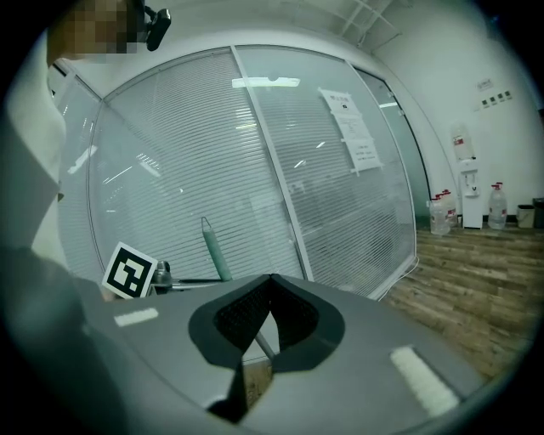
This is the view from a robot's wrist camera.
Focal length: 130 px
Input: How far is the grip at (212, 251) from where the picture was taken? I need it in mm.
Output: 212 millimetres.
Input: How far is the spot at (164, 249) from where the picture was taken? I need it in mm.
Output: 528 millimetres.
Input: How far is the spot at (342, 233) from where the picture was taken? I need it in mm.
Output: 732 millimetres.
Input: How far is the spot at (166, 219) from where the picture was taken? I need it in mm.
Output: 534 millimetres.
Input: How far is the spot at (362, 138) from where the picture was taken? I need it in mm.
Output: 766 millimetres.
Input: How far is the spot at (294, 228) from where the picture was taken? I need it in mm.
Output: 639 millimetres.
